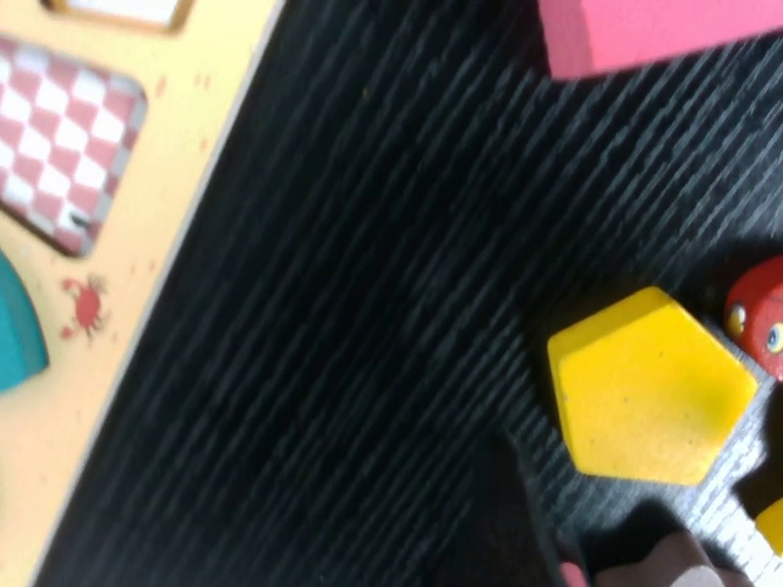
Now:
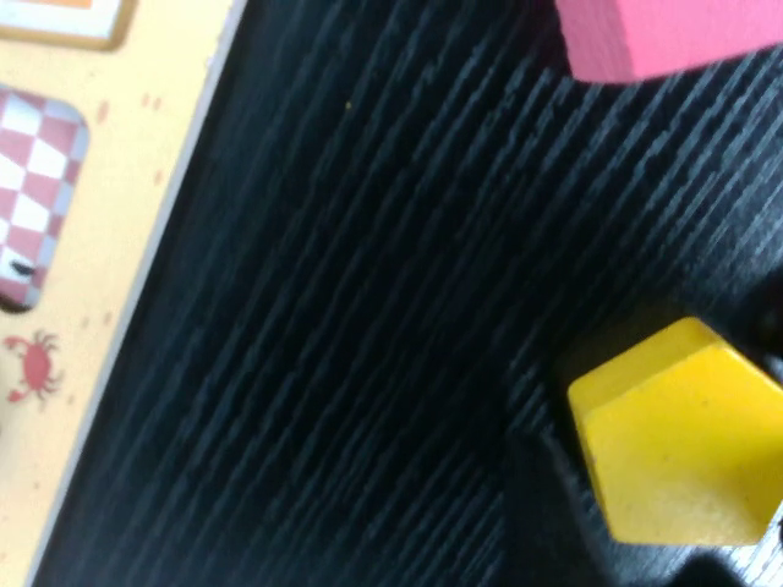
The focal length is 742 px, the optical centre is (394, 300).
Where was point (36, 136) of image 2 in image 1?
[100, 105]
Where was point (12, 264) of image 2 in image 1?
[71, 217]
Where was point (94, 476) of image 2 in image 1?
[126, 409]
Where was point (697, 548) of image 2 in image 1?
[648, 491]
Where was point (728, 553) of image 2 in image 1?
[673, 496]
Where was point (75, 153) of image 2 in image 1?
[133, 122]
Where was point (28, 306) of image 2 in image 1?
[83, 253]
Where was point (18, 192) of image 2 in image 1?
[81, 154]
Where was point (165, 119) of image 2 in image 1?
[213, 96]
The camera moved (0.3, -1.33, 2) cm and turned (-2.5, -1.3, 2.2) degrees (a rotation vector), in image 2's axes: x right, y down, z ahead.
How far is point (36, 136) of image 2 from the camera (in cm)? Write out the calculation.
Same point in image 1: (100, 105)
Lens distortion: small
With the camera's turn undone = (100, 105) rotated by (2.5, 1.3, -2.2) degrees = (108, 83)
Parallax in x = 108 - 36 = 72 px
Pixels from centre = 108 - 394 = -286 px
Depth = (focal length * move right - pixels from centre * move ahead) / parallax = (742 * 0.3 - (-286) * 2) / 72 = (222.6 - (-572)) / 72 = 794.6 / 72 = 11.0 cm
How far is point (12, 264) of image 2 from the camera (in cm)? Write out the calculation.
Same point in image 1: (71, 217)
Lens distortion: small
With the camera's turn undone = (71, 217) rotated by (2.5, 1.3, -2.2) degrees = (86, 197)
Parallax in x = 86 - 12 = 74 px
Pixels from centre = 86 - 394 = -308 px
Depth = (focal length * move right - pixels from centre * move ahead) / parallax = (742 * 0.3 - (-308) * 2) / 74 = (222.6 - (-616)) / 74 = 838.6 / 74 = 11.3 cm
